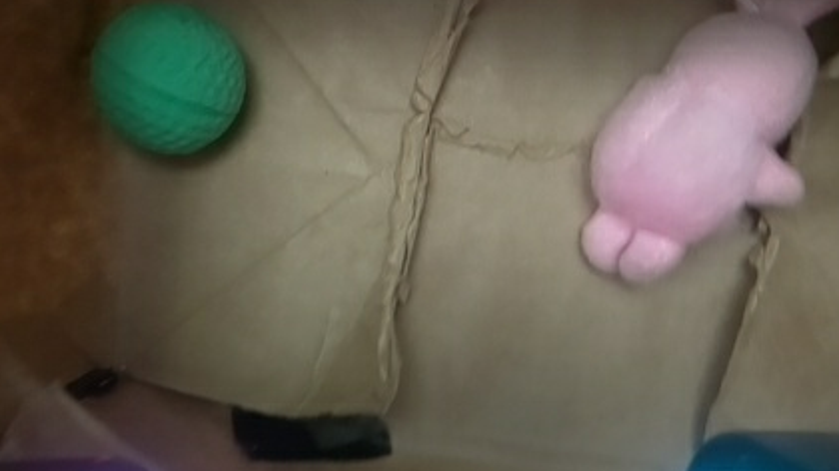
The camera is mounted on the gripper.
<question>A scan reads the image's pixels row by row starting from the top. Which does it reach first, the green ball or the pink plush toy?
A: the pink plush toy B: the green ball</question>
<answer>B</answer>
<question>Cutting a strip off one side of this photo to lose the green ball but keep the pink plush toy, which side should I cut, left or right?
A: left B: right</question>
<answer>A</answer>
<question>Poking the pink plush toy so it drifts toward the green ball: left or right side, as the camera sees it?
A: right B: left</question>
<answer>A</answer>
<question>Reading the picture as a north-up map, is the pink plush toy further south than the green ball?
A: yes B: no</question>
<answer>A</answer>
